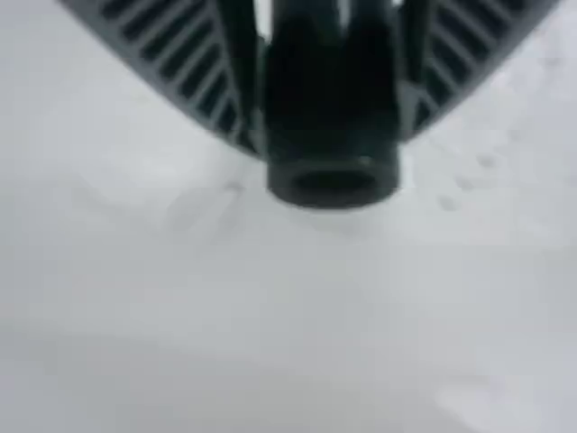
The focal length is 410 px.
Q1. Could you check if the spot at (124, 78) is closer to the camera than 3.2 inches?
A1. No.

